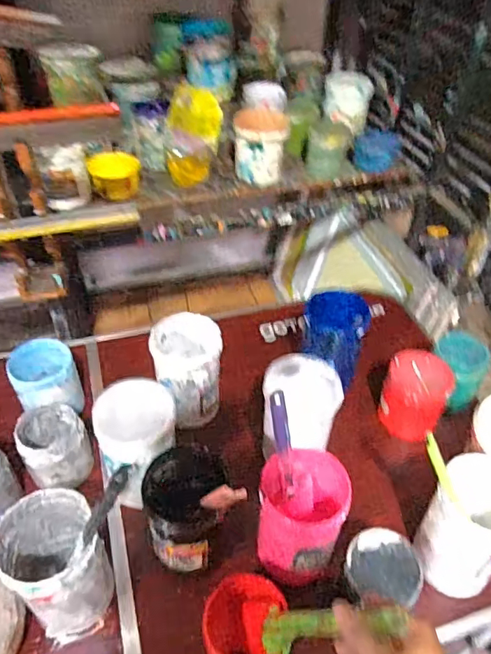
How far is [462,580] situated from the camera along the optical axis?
569 millimetres

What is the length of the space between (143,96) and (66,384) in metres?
0.817

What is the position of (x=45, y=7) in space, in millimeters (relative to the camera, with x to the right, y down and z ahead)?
(-493, -791, 1240)

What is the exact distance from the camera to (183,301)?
1.735m

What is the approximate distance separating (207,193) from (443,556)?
0.839 meters

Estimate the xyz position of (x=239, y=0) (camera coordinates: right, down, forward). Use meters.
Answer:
(-0.015, -0.819, 1.257)

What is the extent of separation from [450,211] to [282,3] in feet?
2.256

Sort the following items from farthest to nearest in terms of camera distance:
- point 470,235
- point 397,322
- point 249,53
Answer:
point 249,53 > point 470,235 > point 397,322

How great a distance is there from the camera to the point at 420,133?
3.875 feet

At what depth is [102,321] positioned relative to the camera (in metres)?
1.673

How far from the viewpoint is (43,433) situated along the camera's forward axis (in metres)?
0.685

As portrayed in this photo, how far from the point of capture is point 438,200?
3.770 ft

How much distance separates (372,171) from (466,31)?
1.037 feet

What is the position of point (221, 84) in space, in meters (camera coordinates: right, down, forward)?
(-0.058, -0.580, 1.197)

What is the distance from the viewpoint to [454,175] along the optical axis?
1.114 m

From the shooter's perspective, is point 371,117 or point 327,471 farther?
point 371,117

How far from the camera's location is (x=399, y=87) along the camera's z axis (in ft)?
3.985

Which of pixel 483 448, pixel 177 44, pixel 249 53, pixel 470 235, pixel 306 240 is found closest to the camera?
pixel 483 448

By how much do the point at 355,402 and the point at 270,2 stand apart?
1043 mm

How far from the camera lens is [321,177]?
116.4cm

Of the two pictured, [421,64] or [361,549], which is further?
[421,64]

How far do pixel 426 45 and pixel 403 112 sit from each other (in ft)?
0.483

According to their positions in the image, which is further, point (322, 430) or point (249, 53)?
point (249, 53)
